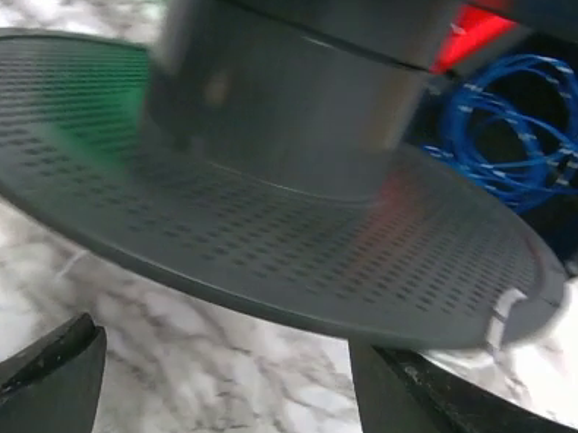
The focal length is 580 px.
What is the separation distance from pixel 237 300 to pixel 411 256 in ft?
0.196

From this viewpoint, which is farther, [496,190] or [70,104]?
[496,190]

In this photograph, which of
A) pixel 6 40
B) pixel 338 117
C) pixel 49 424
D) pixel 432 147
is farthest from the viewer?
pixel 432 147

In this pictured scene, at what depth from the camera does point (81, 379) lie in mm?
125

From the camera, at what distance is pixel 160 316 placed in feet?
0.922

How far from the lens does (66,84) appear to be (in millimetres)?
160

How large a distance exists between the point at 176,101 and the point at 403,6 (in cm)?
6.1

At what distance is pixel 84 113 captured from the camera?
0.479 ft

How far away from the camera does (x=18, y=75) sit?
6.02 inches

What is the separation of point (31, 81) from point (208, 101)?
50mm

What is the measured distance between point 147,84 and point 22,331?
152 mm

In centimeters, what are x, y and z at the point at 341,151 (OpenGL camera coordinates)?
(1.3, 1.7, -15.1)

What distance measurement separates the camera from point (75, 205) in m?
0.102

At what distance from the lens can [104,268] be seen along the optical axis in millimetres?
281

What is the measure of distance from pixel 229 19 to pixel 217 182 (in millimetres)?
41

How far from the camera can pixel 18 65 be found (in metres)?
0.161

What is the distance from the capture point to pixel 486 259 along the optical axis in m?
0.159

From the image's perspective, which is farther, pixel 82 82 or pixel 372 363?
pixel 82 82

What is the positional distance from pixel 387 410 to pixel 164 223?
0.055 meters

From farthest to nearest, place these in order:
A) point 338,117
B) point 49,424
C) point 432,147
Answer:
point 432,147 > point 338,117 > point 49,424

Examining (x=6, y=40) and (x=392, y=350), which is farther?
(x=6, y=40)

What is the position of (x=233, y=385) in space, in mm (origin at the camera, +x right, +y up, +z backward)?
(-28, -85, -281)

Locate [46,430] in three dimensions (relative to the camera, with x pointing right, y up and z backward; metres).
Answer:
(-0.046, -0.040, -0.102)
